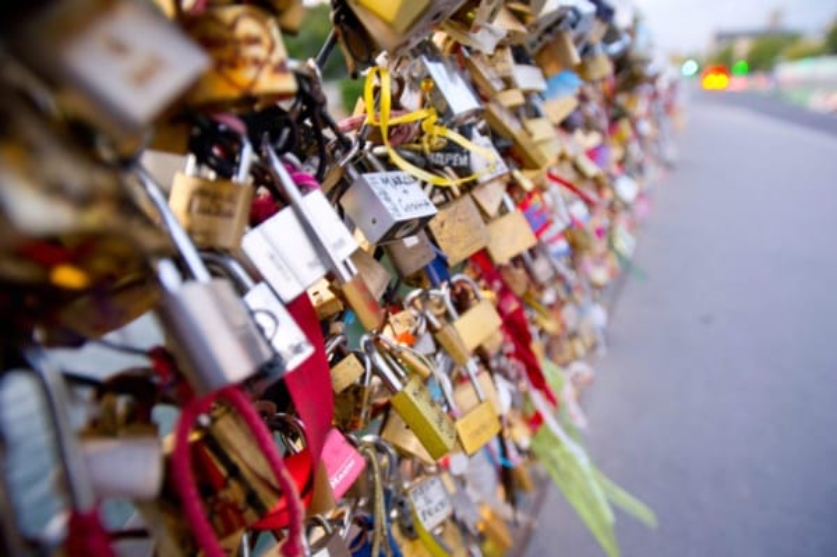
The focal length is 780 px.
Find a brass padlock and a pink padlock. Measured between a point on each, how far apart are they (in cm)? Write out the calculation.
Brass padlock: pixel (415, 405), depth ≈ 38.8 cm
Pink padlock: pixel (341, 462), depth ≈ 37.2 cm
Gap in the image plane ≈ 4.3 cm
Depth gap = 38.8 - 37.2 = 1.6 cm
Straight-line distance = √(gap in the image plane² + depth gap²) = √(4.3² + 1.6²) = 4.6 cm
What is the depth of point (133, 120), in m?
0.23
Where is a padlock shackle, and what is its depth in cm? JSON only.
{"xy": [63, 429], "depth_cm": 25.3}
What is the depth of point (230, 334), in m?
0.27
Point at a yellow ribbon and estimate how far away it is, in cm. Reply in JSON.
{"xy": [426, 129], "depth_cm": 42.3}
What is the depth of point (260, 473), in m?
0.30
